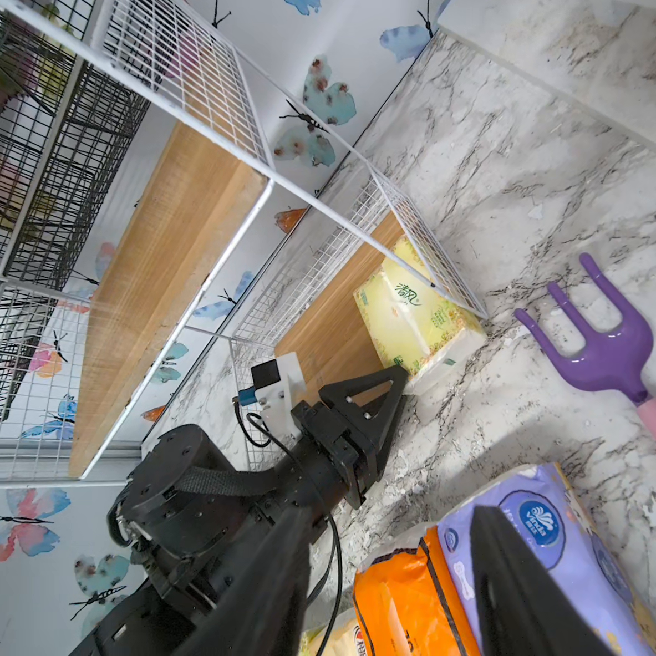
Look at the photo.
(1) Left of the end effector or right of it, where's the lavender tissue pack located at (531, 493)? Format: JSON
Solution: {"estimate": "right"}
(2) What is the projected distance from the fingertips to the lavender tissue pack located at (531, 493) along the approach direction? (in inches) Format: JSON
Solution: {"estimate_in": 4.5}
